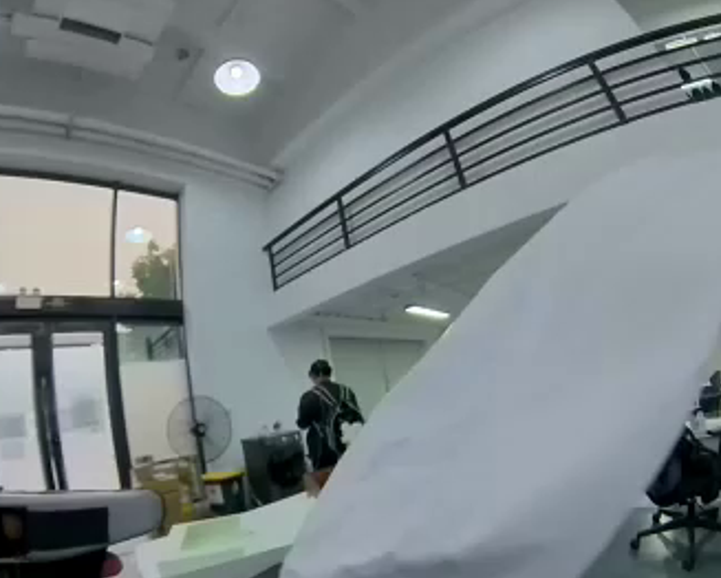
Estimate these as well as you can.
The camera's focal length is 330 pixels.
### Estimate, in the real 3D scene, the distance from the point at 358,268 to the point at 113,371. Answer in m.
~3.13 m

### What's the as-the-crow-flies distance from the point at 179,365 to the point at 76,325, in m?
~1.38 m

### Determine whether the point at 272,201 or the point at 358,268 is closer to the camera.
the point at 358,268

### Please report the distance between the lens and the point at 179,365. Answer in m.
~3.91 m

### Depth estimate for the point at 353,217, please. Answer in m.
~4.22 m

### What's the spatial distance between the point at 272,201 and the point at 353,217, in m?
~2.02 m

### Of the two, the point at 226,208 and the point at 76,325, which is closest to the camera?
the point at 76,325

